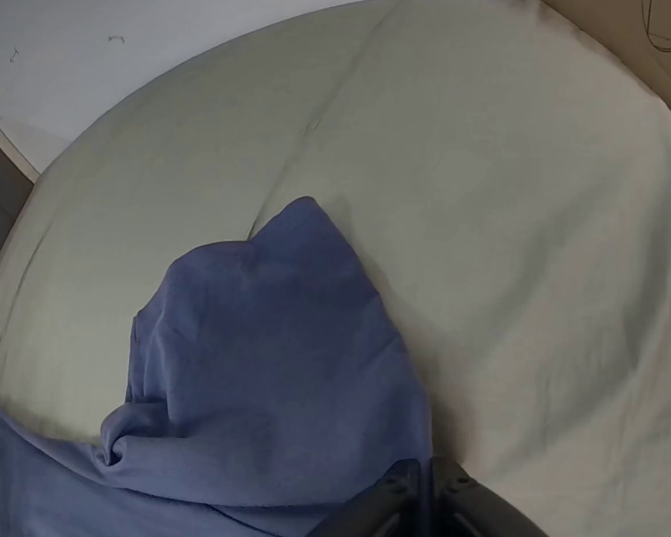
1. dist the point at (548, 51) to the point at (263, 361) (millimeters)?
423
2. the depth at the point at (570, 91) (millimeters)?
223
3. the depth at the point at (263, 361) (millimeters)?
154
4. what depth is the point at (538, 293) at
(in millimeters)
135
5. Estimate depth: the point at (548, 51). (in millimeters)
277
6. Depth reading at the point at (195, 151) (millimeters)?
315
